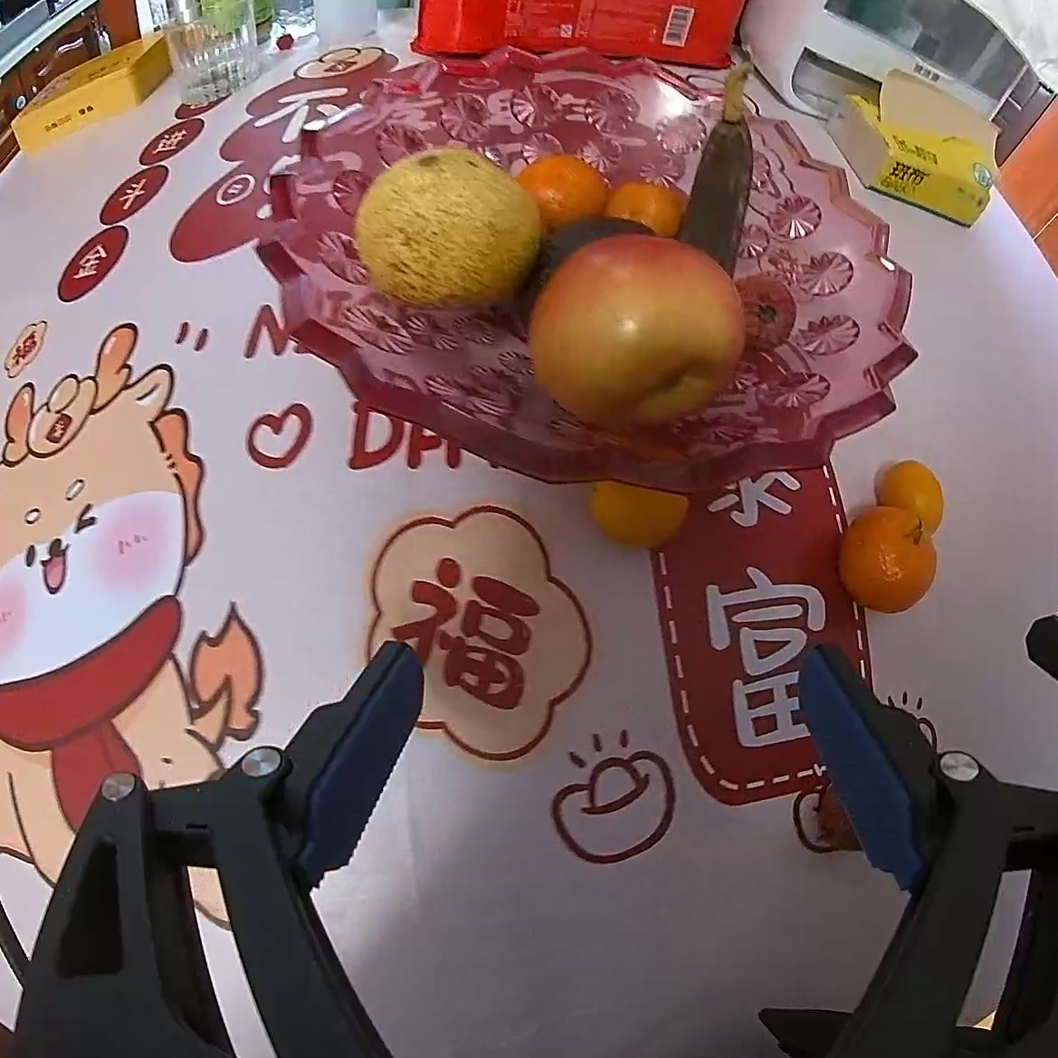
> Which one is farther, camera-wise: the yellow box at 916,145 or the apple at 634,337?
the yellow box
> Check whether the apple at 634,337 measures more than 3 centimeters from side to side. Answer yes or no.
yes
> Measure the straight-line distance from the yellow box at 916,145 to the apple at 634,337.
40.7 centimeters
